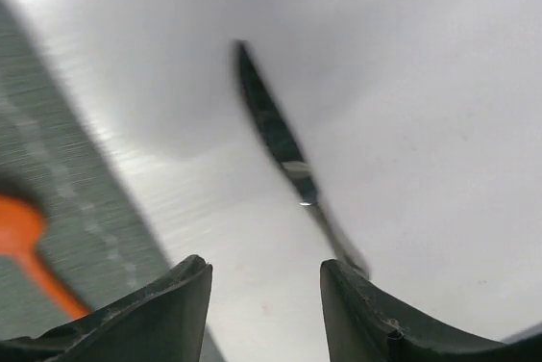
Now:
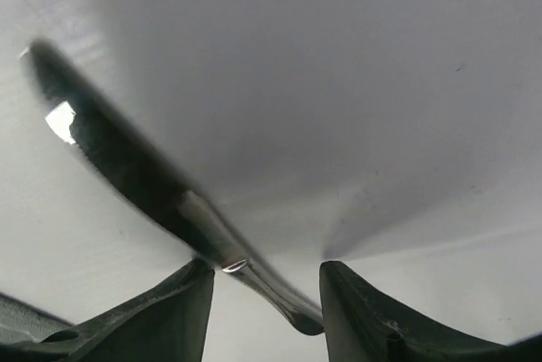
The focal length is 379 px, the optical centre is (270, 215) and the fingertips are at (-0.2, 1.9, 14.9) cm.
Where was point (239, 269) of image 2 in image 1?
[310, 205]
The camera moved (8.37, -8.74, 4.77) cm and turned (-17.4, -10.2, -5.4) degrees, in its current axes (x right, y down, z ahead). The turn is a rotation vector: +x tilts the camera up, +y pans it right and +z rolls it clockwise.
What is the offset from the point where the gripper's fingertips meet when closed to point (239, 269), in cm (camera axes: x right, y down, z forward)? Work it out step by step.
Match in image 1: (310, 205)
Lens distortion: small
With the camera's turn undone = (310, 205) rotated by (17.4, 10.2, 5.4) degrees = (392, 90)
Shift in y = 90 - 269 = -179 px
Pixels from centre = 90 - 215 = -125 px
Depth = (focal length × move down - pixels from centre × move ahead) / shift = (379 × (-8.74) - (-125) × 4.77) / (-179) = (-3312.46 - (-596.25)) / (-179) = -2716.21 / (-179) = 15.2 cm
Right of the camera = (x - centre x) × depth / focal length = (239 - 270) × 15.2 / 379 = -1.2 cm
Down from the camera = (y - centre y) × depth / focal length = (269 - 215) × 15.2 / 379 = 2.2 cm
From the fingertips = (right, down, depth) - fingertips = (-1.2, 2.2, 15.2) - (-0.2, 1.9, 14.9) = (-1.0, 0.3, 0.3) cm
Would the fingertips close on that exact spot? yes
